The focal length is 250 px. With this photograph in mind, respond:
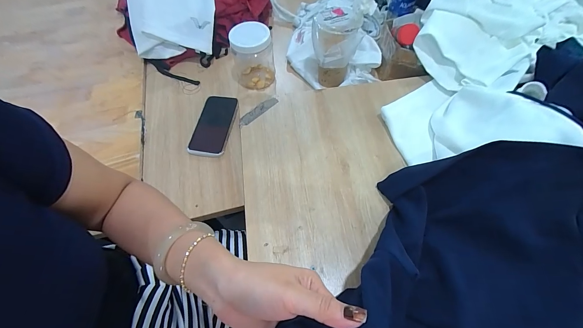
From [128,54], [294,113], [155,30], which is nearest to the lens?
[294,113]

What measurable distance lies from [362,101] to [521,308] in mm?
415

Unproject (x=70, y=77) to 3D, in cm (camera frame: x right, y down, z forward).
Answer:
(-56.8, -22.1, 65.4)

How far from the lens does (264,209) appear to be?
43.7 cm

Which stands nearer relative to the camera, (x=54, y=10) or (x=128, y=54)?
(x=128, y=54)

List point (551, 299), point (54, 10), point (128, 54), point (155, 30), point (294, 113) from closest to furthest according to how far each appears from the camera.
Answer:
point (551, 299), point (294, 113), point (155, 30), point (128, 54), point (54, 10)

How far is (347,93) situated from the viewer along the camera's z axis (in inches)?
22.34

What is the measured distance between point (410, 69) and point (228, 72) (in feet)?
1.473

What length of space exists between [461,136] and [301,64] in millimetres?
403

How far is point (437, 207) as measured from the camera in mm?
392

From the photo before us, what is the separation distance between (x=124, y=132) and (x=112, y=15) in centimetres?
46.7

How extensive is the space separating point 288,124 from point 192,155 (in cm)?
21.4

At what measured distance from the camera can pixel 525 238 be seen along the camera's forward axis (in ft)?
1.138

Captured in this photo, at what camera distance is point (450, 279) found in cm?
35.6

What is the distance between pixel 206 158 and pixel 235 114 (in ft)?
0.416

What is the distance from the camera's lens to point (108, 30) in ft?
2.433

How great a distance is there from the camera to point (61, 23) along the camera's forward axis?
76.9cm

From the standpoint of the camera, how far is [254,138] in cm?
51.4

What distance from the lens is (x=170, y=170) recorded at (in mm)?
535

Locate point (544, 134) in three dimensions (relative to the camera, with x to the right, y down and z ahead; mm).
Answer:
(351, -41, 354)

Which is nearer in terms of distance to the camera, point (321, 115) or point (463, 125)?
point (463, 125)

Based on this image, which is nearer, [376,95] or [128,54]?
[376,95]

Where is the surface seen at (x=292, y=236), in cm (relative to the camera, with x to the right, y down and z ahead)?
(0.2, 11.8, 41.7)
